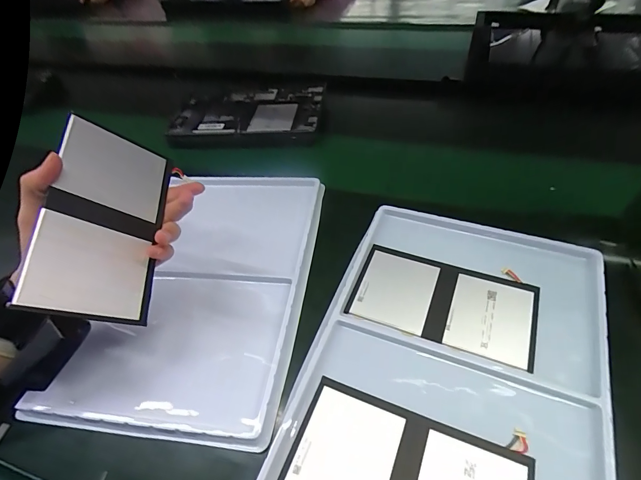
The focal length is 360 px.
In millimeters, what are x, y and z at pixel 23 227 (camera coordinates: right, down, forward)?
(-237, -10, 294)

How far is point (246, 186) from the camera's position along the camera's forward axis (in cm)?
50.8

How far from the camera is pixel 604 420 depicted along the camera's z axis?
0.855ft

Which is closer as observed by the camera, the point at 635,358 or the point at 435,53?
the point at 635,358

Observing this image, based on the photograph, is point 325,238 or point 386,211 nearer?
point 386,211

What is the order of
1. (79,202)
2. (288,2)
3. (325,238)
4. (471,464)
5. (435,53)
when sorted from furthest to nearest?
(288,2) → (435,53) → (325,238) → (79,202) → (471,464)

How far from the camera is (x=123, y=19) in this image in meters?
1.38

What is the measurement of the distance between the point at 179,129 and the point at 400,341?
1.650ft

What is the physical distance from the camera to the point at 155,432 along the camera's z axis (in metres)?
0.30

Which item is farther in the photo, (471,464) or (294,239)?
(294,239)

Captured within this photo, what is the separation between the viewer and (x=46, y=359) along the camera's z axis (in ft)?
0.97

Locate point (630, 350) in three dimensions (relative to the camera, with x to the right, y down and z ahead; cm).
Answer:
(28.7, 10.2, 31.6)

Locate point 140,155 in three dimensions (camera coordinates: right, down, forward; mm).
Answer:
(-176, -82, 358)

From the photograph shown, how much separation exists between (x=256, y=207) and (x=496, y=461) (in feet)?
1.24

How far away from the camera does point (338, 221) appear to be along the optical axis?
572mm

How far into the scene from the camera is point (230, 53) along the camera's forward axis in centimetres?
114.9

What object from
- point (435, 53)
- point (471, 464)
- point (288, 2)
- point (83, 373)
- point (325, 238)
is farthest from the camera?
point (288, 2)

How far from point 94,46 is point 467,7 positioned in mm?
1348

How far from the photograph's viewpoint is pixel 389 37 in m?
0.91

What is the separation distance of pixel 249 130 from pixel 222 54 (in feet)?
2.51

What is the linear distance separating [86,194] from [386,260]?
289mm

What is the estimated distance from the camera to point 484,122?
616mm

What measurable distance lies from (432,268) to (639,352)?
19.7cm
